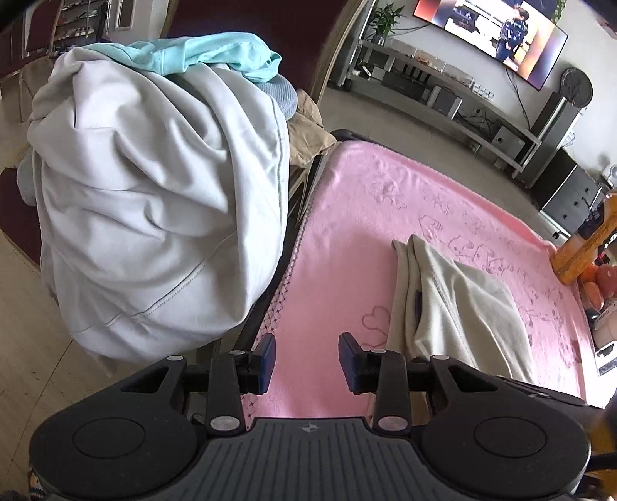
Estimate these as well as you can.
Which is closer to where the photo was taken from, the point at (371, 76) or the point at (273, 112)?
the point at (273, 112)

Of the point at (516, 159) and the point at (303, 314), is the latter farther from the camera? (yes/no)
no

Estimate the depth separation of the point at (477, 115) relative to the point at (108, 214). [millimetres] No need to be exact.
1694mm

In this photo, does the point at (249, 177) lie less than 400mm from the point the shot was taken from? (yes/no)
yes

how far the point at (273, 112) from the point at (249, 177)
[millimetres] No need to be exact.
64mm

